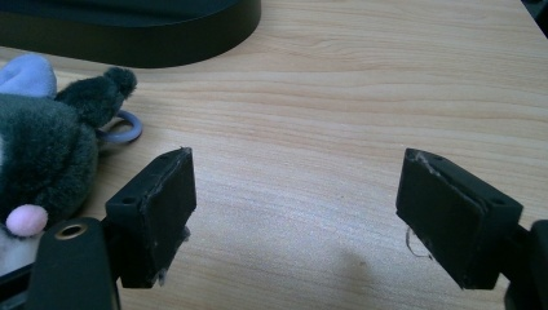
The surface at x=381, y=293 is how far from the camera?
A. 27 millimeters B. 220 millimeters C. 110 millimeters D. 55 millimeters
=> C.
How far does the camera sit from the doll at x=44, y=160?
A. 97 millimeters B. 59 millimeters C. 36 millimeters
=> A.
Give me the range from the camera to the surface at x=53, y=240.
A. 58 millimeters B. 148 millimeters C. 93 millimeters D. 237 millimeters
=> A.
what depth is the surface at x=380, y=85 at
A. 88 millimeters B. 385 millimeters C. 184 millimeters D. 805 millimeters
=> C.
How far is the surface at x=425, y=184 from where the picture was taken?
A. 81 millimeters B. 43 millimeters
=> A.
Which lies at the greater depth: the surface at x=62, y=160 or the surface at x=508, y=18?
A. the surface at x=508, y=18 B. the surface at x=62, y=160
=> A.
What's the distance from my viewpoint to the surface at x=508, y=204?
A. 29 millimeters B. 136 millimeters C. 63 millimeters
=> C.
how far away is the surface at x=508, y=204 from the doll at x=44, y=160
A. 137 millimeters B. 291 millimeters
=> A.
